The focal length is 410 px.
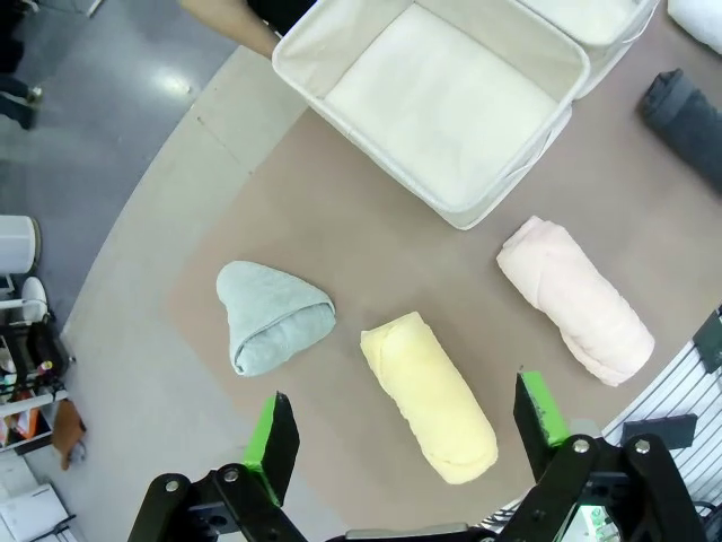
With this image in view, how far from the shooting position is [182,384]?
1.73 meters

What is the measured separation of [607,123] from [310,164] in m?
0.40

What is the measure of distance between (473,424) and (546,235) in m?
0.23

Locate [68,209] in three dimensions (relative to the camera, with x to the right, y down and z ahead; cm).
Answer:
(-175.9, -40.4, 201.1)

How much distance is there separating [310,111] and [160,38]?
1.87 m

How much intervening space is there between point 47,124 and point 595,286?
10.371ft

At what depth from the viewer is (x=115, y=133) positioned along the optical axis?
185.2 centimetres

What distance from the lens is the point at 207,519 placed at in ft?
0.29

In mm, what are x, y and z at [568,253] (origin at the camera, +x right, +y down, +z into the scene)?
(220, -24, 393)

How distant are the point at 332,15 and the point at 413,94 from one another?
149mm

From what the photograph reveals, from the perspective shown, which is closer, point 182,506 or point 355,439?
point 182,506

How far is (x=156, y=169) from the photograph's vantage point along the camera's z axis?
1.73 meters

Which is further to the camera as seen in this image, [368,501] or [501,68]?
[368,501]

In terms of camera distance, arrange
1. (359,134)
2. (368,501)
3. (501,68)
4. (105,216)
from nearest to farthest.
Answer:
1. (359,134)
2. (501,68)
3. (368,501)
4. (105,216)

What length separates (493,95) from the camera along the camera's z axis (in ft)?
1.52

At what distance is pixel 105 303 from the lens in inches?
74.43

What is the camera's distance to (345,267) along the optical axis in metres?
0.54

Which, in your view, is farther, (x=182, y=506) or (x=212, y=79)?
(x=212, y=79)

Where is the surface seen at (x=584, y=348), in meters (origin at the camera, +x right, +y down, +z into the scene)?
(0.246, 0.078, 0.395)

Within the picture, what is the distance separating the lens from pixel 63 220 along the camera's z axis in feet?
6.66

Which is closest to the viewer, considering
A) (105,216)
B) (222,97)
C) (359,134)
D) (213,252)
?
(359,134)

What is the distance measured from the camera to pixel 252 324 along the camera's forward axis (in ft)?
1.32

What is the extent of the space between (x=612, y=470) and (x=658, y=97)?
1.523 feet
